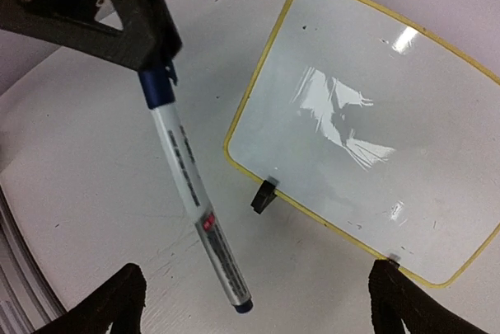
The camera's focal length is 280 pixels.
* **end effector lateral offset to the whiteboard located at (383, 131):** right: 11.2 cm
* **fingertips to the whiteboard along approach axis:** 15.5 cm
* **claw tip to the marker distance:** 8.2 cm
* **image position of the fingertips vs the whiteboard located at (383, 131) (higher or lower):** lower
